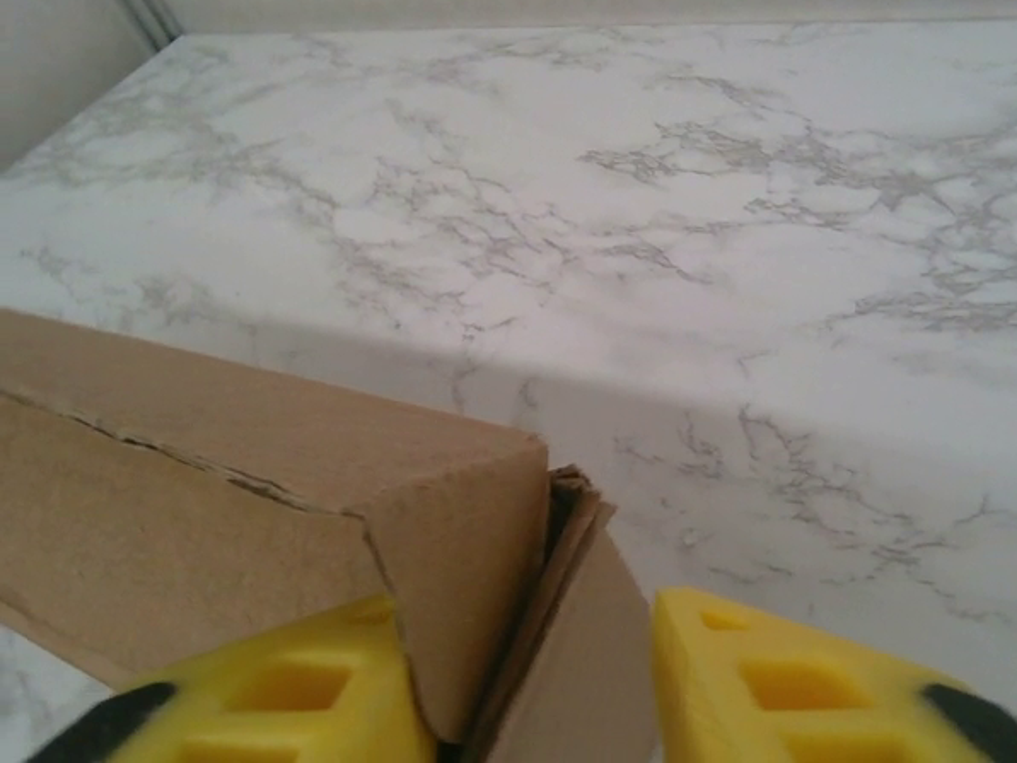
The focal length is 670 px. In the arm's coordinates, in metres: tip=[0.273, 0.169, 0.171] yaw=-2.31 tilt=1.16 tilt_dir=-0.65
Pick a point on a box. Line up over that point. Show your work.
Box: at (514, 591)
Going straight down, the gripper lands at: (550, 618)
Error right in the picture: about -0.003 m
Error up in the picture: about 0.002 m
Picture right, in the arm's axes = (cos(yaw), sin(yaw)) = (cos(-2.31), sin(-2.31)) = (-0.674, -0.739)
Picture up, in the arm's axes = (-sin(yaw), cos(yaw)) = (0.739, -0.674)
Move = error right * picture right + error up * picture up = -0.003 * (-0.674, -0.739) + 0.002 * (0.739, -0.674) = (0.004, 0.001) m
Goal = tip + move = (0.273, 0.169) + (0.004, 0.001) = (0.277, 0.170) m
Distance to move = sqrt(0.004^2 + 0.001^2) = 0.004 m
Lined up before moving (within 0.02 m)? 0.004 < 0.02, so yes
